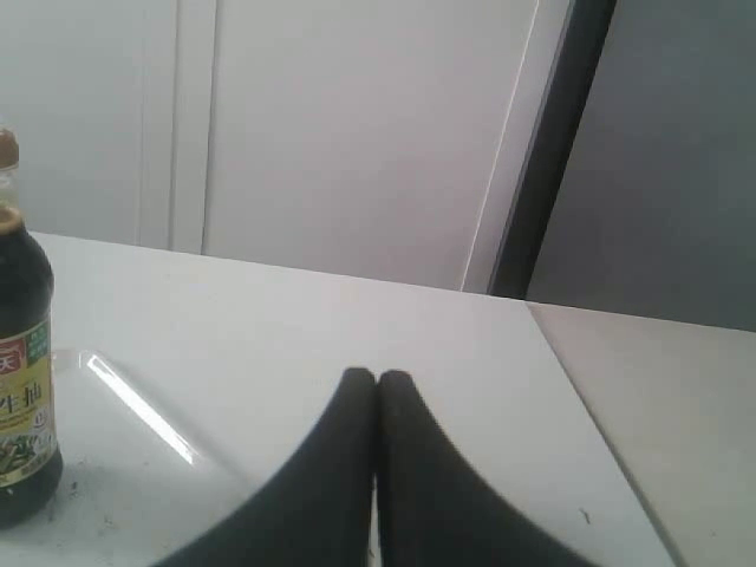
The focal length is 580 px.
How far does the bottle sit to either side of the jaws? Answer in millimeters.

188 left

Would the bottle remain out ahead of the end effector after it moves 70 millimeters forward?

yep

